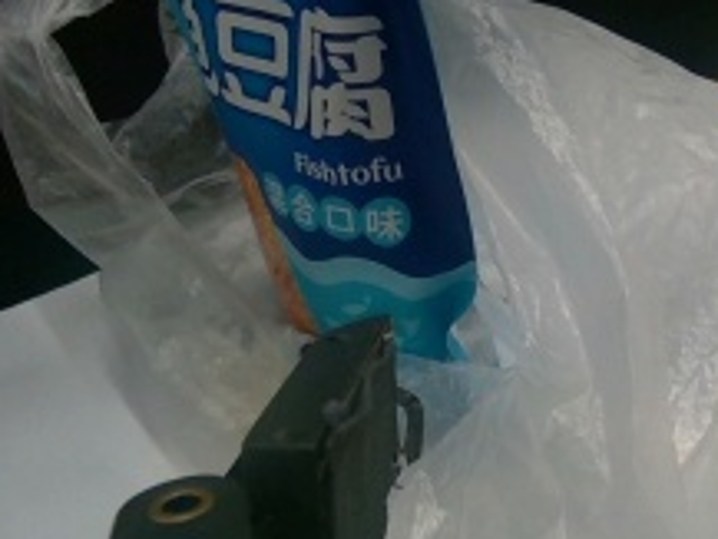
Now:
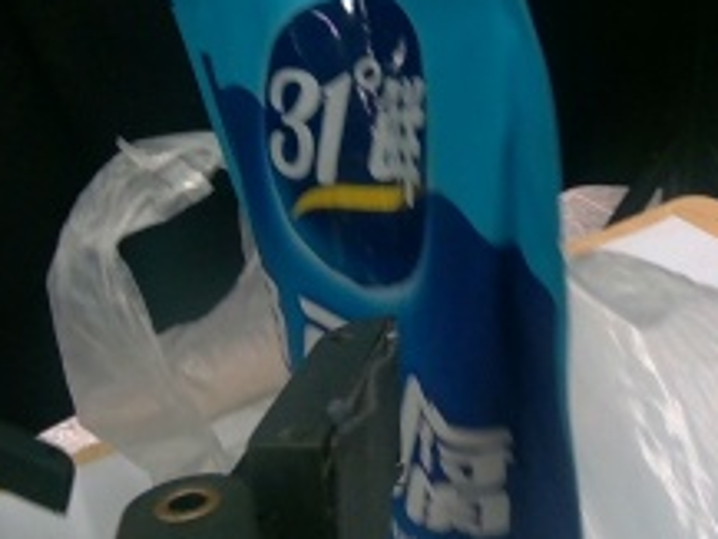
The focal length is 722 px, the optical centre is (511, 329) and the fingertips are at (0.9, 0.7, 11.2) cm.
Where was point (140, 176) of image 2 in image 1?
out of view
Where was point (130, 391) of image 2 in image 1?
[80, 173]
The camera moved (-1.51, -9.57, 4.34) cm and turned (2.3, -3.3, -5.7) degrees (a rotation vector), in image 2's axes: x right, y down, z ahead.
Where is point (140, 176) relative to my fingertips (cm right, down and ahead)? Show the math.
Same point in image 1: out of view, so can't triangulate
Depth by eye: about 27.5 cm
Right of the camera = (x - centre x) * depth / focal length = (140 - 511) * 27.5 / 722 = -14.1 cm
Down from the camera = (y - centre y) * depth / focal length = (176 - 329) * 27.5 / 722 = -5.8 cm
Offset = (right, down, depth) - fingertips = (-14.1, -5.8, 27.5) - (0.9, 0.7, 11.2) = (-15.0, -6.5, 16.3) cm
Is that point where the fingertips would close? no
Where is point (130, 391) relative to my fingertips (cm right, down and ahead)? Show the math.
Same point in image 1: (80, 173)
Lens distortion: small
With the camera's turn undone = (80, 173) rotated by (-2.3, 3.3, 5.7) degrees = (153, 169)
Parallax in y = 169 - 391 = -222 px
Pixels from centre = 169 - 329 = -160 px
Depth = (focal length * move down - pixels from centre * move ahead) / parallax = (722 * (-9.57) - (-160) * 4.34) / (-222) = (-6909.54 - (-694.4)) / (-222) = -6215.14 / (-222) = 28.0 cm
Right of the camera = (x - centre x) * depth / focal length = (130 - 511) * 28.0 / 722 = -14.8 cm
Down from the camera = (y - centre y) * depth / focal length = (391 - 329) * 28.0 / 722 = 2.4 cm
Offset = (right, down, depth) - fingertips = (-14.8, 2.4, 28.0) - (0.9, 0.7, 11.2) = (-15.7, 1.7, 16.8) cm
Is that point where the fingertips would close? no
